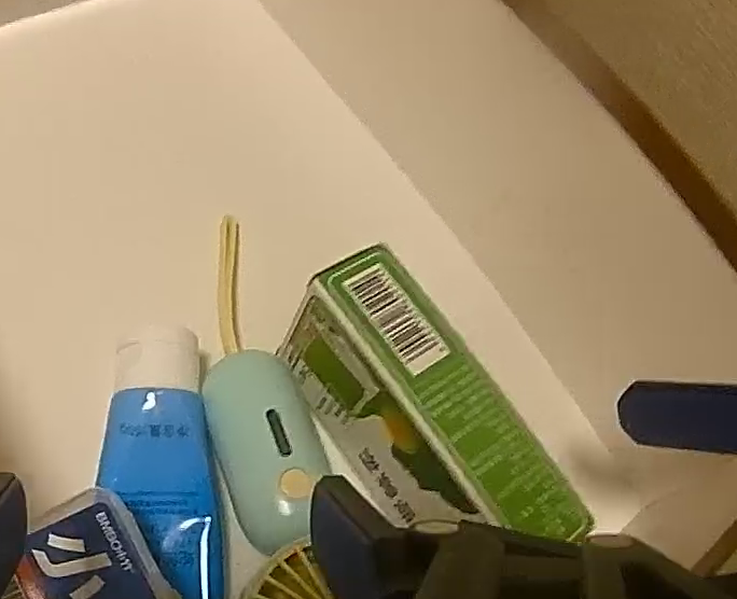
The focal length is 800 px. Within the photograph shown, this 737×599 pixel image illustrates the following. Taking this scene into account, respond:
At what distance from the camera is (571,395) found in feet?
1.069

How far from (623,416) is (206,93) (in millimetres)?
231

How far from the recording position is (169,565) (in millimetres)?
225

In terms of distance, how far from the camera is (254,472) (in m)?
0.239

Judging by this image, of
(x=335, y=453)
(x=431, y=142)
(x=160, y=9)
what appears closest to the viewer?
(x=335, y=453)

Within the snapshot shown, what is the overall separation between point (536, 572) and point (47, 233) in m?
0.245

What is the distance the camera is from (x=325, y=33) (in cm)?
36.1

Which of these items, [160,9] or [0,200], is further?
[160,9]

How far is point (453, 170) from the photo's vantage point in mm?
333

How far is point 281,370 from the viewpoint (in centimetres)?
25.9

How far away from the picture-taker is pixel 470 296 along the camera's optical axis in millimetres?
336

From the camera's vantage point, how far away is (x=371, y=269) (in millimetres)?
256

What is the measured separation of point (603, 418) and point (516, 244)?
0.078 m

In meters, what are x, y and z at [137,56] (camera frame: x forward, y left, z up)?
(0.350, 0.103, 0.113)

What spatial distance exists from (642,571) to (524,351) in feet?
0.792

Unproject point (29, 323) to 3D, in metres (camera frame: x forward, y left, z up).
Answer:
(0.269, 0.120, -0.009)

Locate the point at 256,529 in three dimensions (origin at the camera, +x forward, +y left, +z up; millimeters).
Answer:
(236, 32, -70)

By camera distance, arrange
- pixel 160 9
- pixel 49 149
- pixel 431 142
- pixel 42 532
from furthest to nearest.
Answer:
pixel 160 9 → pixel 431 142 → pixel 49 149 → pixel 42 532

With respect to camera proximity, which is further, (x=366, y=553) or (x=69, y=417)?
(x=69, y=417)

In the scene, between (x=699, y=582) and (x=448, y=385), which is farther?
(x=448, y=385)

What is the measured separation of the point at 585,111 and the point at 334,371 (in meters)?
0.122

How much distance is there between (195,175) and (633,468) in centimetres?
21.4

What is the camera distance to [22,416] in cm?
25.1
